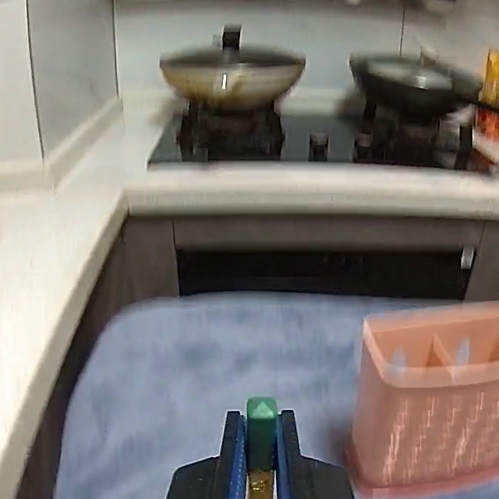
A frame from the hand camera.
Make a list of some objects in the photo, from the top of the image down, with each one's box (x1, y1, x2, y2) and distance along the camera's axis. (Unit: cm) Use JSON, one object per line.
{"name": "stainless steel pot", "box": [160, 27, 306, 110], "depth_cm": 86.7}
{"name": "black wok", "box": [350, 55, 482, 121], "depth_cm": 90.7}

